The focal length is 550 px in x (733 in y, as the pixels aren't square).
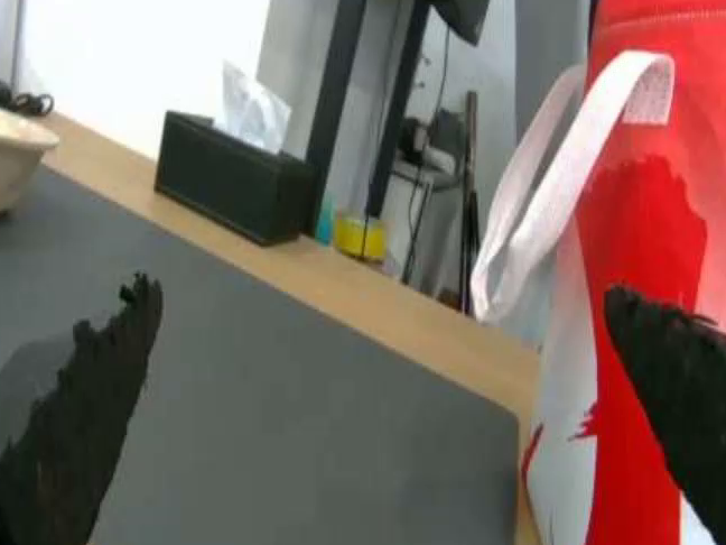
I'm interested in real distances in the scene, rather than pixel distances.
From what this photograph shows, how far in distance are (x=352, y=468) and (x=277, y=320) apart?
205 mm

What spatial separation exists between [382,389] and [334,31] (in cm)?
66.4

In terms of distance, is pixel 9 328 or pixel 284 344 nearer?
pixel 9 328

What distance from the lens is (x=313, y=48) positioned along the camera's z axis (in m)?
1.10

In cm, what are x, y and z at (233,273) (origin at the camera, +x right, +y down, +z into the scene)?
(-16.3, 0.0, 67.7)

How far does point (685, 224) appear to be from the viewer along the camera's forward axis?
0.800 feet

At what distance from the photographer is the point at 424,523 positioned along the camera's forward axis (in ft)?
1.35

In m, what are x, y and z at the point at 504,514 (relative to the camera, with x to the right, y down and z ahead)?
(0.119, 0.152, 0.451)

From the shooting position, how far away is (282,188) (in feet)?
2.79

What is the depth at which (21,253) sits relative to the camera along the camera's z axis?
0.52 m

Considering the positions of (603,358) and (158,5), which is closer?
(603,358)

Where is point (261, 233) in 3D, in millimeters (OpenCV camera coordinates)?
(-158, -45, 842)

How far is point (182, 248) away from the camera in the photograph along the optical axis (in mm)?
684

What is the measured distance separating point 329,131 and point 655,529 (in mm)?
898

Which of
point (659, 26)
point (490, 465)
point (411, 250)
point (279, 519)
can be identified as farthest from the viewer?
point (411, 250)

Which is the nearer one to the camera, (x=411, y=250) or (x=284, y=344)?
(x=284, y=344)

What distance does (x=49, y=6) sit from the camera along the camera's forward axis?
1056 millimetres

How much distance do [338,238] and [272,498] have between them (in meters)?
0.97

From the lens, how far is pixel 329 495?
0.40 m

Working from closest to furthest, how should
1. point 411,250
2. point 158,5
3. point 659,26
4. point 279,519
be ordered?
point 659,26, point 279,519, point 158,5, point 411,250

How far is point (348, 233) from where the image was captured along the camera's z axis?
52.41 inches

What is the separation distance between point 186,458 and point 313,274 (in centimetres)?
42.8

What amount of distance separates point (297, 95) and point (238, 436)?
77.3cm
